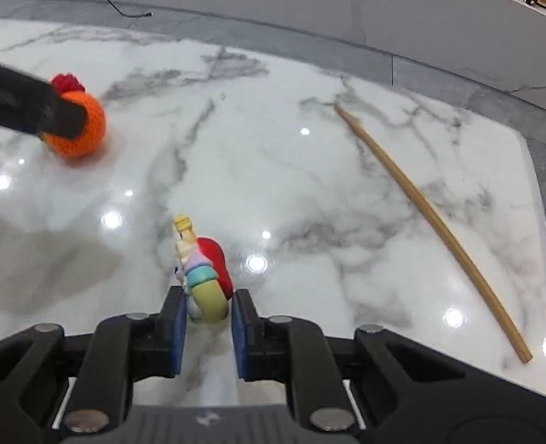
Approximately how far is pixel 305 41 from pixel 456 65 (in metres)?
0.467

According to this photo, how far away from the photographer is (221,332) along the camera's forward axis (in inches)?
7.83

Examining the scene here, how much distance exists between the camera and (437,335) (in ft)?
0.693

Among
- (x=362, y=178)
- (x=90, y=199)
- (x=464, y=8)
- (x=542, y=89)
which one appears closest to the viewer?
(x=90, y=199)

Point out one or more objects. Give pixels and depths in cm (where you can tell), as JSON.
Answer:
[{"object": "small figurine", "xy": [202, 279]}, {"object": "marble table", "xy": [274, 170], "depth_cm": 26.7}, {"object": "wooden stick", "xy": [438, 224], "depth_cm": 25.2}]

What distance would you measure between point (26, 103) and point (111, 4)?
4.474ft

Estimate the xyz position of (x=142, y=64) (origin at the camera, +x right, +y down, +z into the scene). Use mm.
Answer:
(-107, -133, 325)

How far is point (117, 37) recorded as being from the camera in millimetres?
350

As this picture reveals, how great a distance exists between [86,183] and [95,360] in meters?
0.193

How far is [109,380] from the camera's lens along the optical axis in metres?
0.067

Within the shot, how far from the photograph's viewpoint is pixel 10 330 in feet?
0.591

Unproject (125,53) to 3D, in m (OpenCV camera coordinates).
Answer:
(-0.127, -0.149, 0.333)

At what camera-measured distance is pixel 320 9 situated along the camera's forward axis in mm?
1103

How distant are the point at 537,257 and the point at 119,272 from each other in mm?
271

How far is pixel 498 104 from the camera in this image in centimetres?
109.0

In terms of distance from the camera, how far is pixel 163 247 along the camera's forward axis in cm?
22.3

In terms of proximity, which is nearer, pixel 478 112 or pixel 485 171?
pixel 485 171

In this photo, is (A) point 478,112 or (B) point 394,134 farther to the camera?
(A) point 478,112
